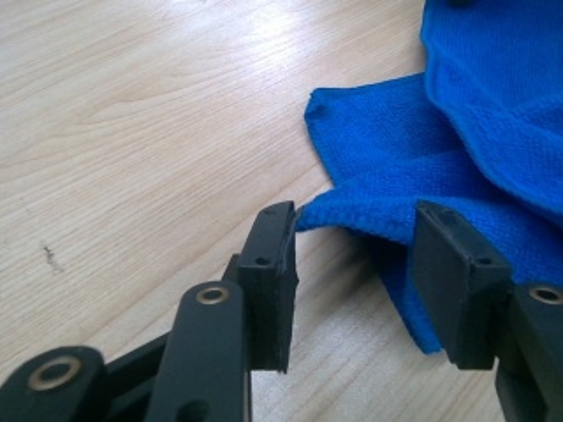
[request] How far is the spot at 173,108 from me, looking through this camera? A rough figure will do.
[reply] 20 cm
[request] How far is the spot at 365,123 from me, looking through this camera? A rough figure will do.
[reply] 18 cm
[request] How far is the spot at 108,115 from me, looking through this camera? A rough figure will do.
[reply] 20 cm
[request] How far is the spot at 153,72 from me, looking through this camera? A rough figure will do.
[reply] 22 cm
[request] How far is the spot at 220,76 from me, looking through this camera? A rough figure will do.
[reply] 21 cm
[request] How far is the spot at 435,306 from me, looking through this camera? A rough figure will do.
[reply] 9 cm
